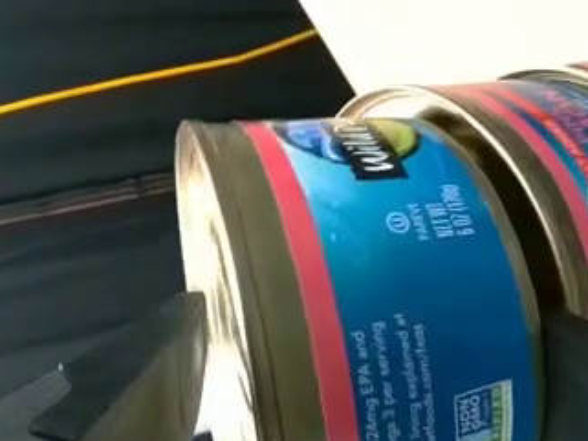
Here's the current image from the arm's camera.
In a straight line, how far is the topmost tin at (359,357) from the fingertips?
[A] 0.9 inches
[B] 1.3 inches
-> [A]
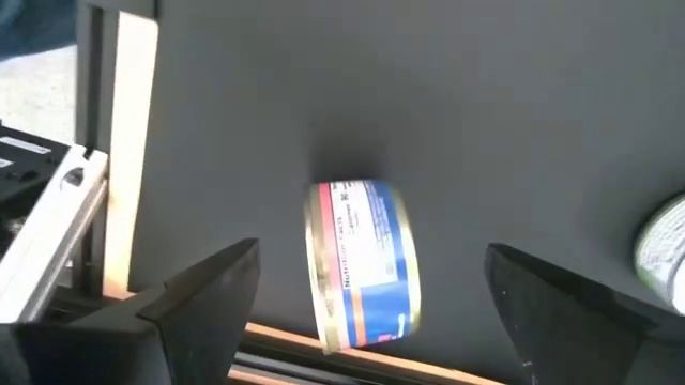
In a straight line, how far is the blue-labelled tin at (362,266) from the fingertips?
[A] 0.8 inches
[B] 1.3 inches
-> [B]
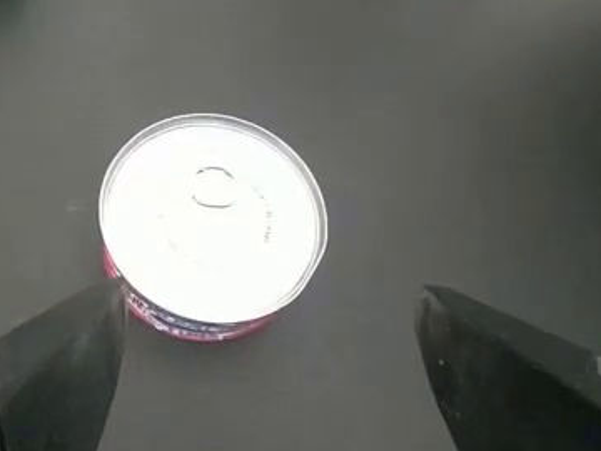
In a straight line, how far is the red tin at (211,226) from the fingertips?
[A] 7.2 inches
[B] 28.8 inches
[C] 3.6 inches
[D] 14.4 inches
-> [C]
